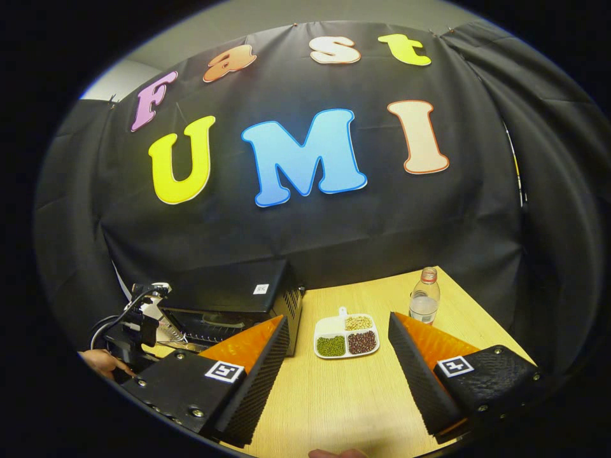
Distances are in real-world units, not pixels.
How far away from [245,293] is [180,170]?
530 millimetres

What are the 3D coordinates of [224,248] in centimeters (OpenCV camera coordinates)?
(-28.6, 7.4, 67.2)

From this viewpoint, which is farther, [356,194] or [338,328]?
[356,194]

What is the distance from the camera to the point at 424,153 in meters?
0.522

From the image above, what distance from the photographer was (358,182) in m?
0.573

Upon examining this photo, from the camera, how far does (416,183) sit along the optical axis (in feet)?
1.814

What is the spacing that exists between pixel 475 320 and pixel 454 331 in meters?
0.076

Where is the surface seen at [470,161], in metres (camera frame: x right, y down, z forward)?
(0.562, -0.279, 0.499)

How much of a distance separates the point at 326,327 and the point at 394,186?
50.1 cm

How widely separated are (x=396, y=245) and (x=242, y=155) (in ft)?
1.956

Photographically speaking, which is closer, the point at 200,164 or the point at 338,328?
the point at 338,328

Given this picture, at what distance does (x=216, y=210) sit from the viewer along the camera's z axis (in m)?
0.637

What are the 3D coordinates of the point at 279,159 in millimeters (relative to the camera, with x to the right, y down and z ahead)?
(-82, -235, 575)

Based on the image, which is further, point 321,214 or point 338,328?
point 321,214

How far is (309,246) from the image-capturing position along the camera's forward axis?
64.7 centimetres

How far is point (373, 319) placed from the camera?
0.479 metres

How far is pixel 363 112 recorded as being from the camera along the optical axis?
51.6cm

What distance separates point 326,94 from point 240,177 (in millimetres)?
407

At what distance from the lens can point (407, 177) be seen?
553mm

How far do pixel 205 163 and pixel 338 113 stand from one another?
457 mm

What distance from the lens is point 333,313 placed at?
1.807 feet
